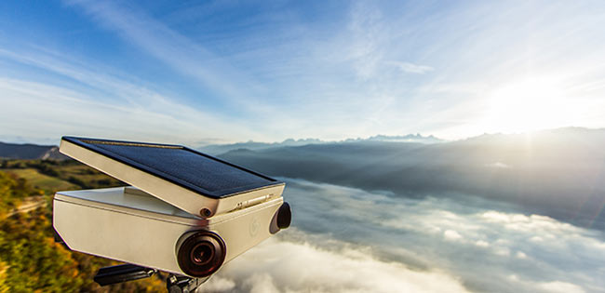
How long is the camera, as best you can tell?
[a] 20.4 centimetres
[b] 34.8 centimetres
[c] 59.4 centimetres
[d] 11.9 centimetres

a

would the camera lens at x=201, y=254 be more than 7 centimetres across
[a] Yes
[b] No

b

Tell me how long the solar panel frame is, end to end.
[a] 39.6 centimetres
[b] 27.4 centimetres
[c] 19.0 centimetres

c

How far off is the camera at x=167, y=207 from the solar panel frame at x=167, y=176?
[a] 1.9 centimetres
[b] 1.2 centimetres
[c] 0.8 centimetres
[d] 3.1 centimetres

d

